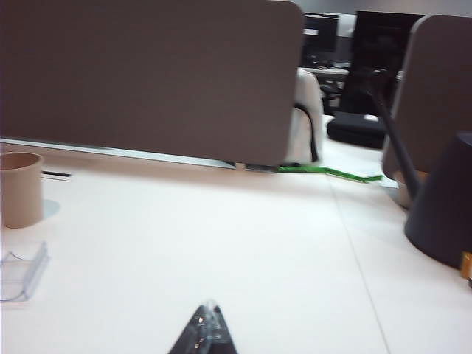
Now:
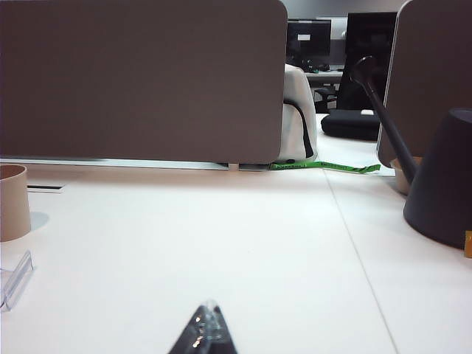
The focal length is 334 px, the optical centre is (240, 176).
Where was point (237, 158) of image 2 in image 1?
[243, 159]
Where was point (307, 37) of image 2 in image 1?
[314, 32]
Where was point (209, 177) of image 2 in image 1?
[215, 175]
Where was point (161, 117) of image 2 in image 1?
[173, 112]
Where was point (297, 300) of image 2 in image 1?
[302, 308]
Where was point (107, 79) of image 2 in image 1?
[122, 70]
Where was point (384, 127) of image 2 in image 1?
[391, 140]
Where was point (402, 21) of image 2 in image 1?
[417, 38]
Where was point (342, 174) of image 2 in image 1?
[345, 182]
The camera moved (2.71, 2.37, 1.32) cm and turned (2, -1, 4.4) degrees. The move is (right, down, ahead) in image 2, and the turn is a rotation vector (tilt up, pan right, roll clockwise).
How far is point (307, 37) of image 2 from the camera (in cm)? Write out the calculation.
Same point in image 1: (314, 32)
Lens distortion: small
Corrected for the turn = (314, 32) rotated by (-2, 1, -4.4) degrees = (308, 40)
Shift in y = 40 − 37 = 3 px, too small to triangulate
Depth ≈ 383.9 cm
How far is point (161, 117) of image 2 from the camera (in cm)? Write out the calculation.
Same point in image 1: (173, 112)
Lens distortion: small
Corrected for the turn = (173, 112) rotated by (-2, 1, -4.4) degrees = (175, 129)
Shift in x = 175 − 161 = 14 px
Pixels from centre = 175 − 240 = -65 px
Depth = (focal length × move right − pixels from centre × move ahead) ÷ shift = (334 × 2.71 − (-65) × 1.32) ÷ 14 = (905.14 − (-85.8)) ÷ 14 = 990.94 ÷ 14 = 70.8 cm
